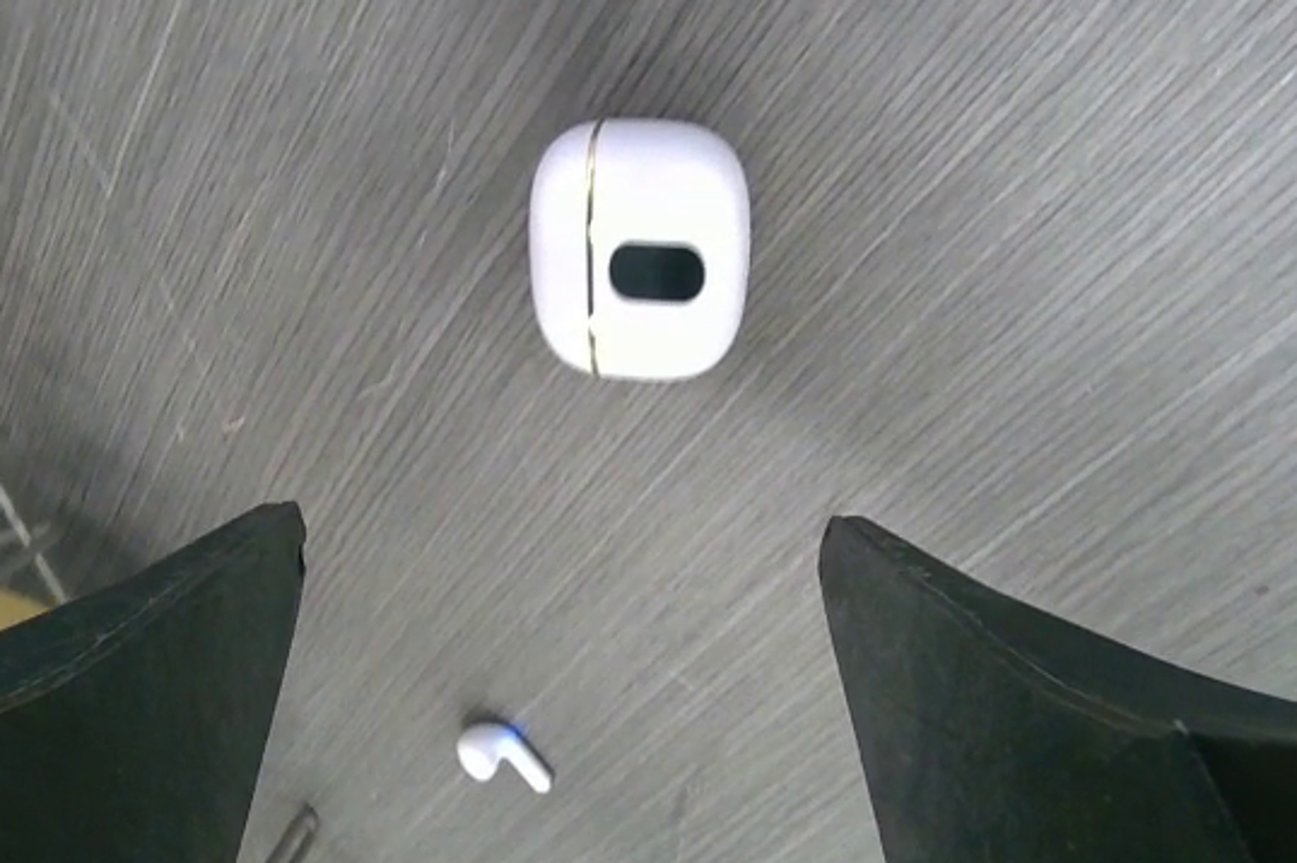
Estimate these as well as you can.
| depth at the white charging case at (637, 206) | 7 in. |
